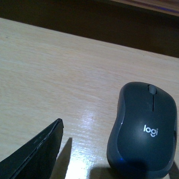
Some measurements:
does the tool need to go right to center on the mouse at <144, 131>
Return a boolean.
true

